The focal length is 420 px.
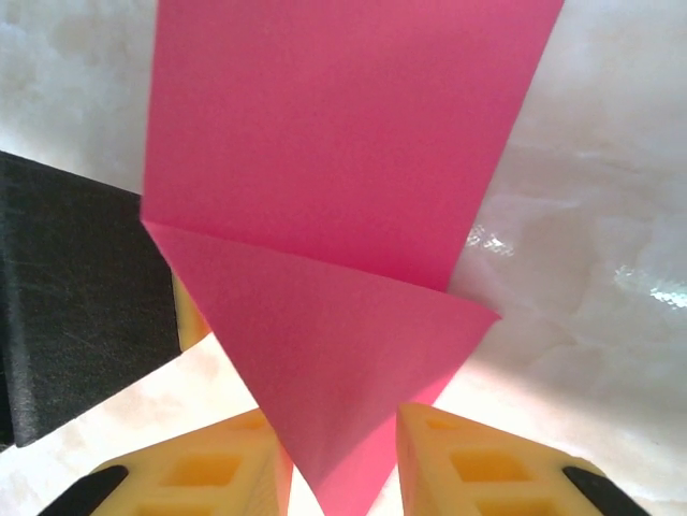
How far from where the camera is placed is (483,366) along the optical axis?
117 mm

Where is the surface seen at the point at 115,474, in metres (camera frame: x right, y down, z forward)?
(-0.034, 0.031, 0.062)

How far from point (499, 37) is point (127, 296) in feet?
0.340

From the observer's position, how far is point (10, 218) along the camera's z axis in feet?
0.255

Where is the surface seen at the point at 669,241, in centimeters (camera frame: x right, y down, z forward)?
(7.6, -0.5, 9.7)

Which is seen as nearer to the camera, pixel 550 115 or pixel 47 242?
pixel 47 242

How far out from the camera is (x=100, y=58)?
0.168 m

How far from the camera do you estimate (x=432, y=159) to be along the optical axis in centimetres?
10.3

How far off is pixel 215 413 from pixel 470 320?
0.104 m

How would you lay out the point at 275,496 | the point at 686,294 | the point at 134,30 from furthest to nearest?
the point at 134,30 > the point at 686,294 > the point at 275,496

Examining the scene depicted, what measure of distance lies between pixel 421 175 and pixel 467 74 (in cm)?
2.6

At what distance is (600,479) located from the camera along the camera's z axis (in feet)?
0.195

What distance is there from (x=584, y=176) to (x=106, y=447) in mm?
215

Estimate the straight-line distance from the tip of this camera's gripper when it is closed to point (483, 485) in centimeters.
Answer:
4.0

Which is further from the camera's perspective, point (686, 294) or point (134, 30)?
point (134, 30)

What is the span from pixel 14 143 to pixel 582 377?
0.250m

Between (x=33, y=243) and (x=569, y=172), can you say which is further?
(x=569, y=172)

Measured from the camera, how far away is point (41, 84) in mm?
185

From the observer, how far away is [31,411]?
7.9cm

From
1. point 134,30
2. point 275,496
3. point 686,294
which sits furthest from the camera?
point 134,30

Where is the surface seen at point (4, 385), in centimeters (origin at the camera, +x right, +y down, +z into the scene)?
(-6.4, 2.3, 7.9)

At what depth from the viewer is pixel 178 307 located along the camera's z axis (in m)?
0.094

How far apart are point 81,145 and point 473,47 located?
16.3cm

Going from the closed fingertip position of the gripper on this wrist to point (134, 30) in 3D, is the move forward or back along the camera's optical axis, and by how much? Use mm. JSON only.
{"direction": "forward", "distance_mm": 66}

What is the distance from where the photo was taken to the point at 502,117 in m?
0.106

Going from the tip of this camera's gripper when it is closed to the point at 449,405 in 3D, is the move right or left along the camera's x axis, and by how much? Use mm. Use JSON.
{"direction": "right", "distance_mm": 30}

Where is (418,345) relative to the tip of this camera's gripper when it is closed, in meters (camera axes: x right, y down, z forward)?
(0.017, -0.016, 0.007)
